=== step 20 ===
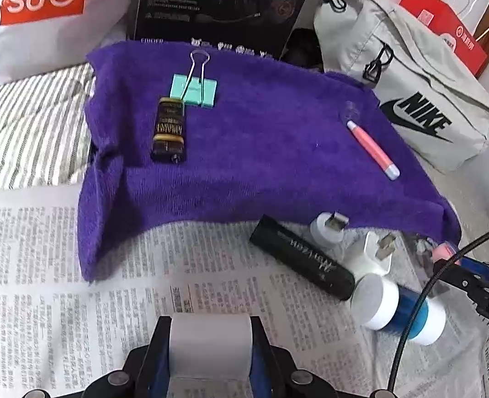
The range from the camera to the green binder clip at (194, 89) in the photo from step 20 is 24.8 cm.
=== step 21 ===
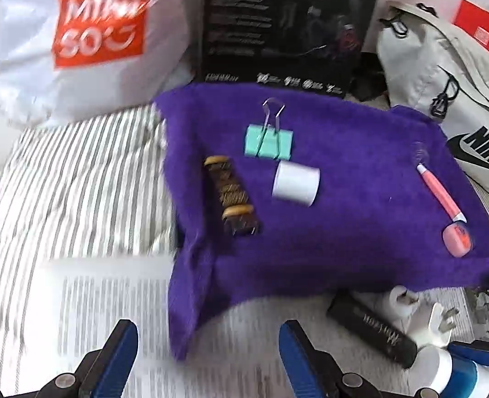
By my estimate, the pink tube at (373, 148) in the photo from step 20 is 30.5 cm from the camera.
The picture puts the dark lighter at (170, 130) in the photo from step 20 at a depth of 20.3 cm.
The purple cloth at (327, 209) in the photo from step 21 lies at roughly 23.2 cm from the camera.
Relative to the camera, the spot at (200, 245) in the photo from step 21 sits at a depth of 15.1 cm.
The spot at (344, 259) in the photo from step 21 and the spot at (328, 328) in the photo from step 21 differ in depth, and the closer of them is the spot at (328, 328) in the photo from step 21.
